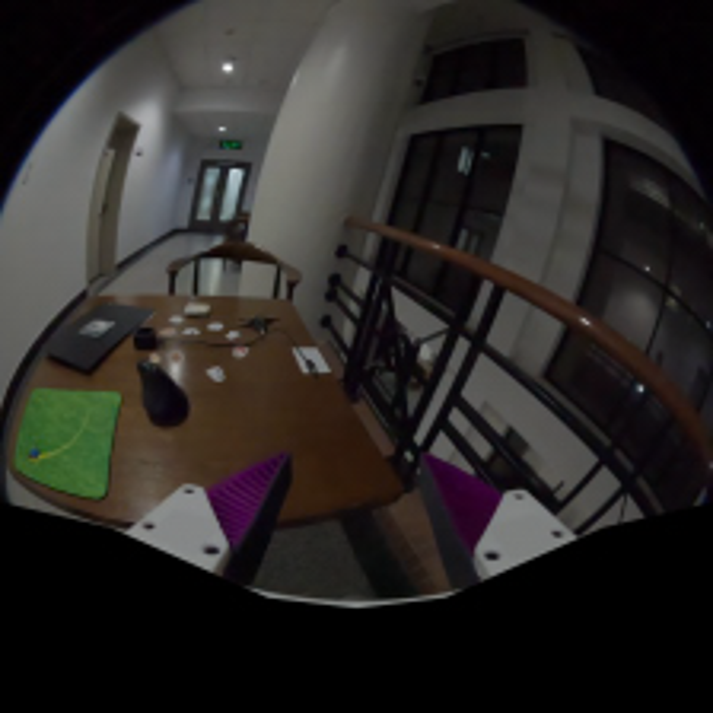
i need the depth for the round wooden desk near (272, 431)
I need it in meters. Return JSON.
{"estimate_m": 0.38}
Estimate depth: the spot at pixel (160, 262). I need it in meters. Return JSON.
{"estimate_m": 3.22}
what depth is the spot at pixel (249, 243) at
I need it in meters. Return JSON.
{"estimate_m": 1.31}
